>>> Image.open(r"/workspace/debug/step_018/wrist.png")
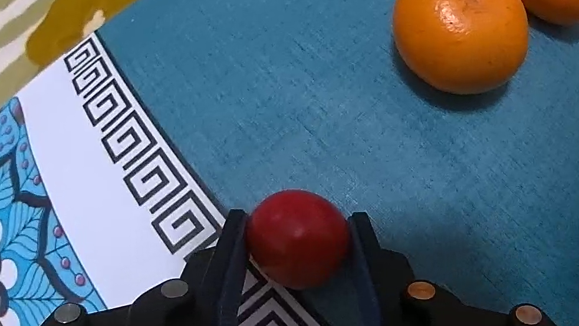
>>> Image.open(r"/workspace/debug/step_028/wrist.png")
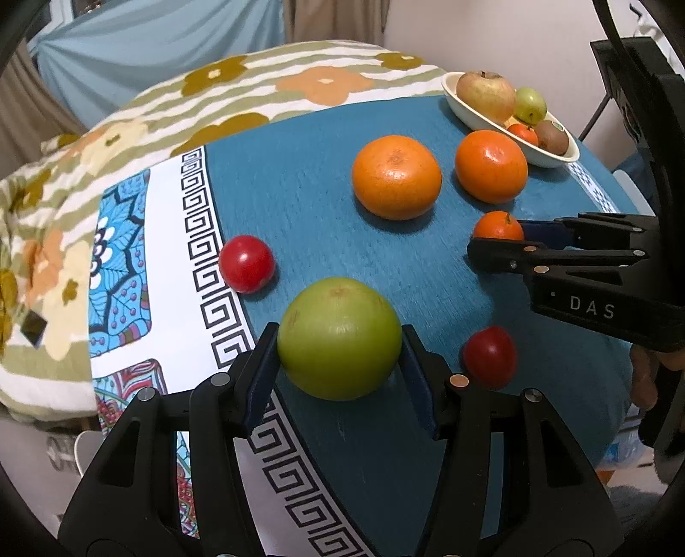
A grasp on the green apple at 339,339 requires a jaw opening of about 4.8cm.
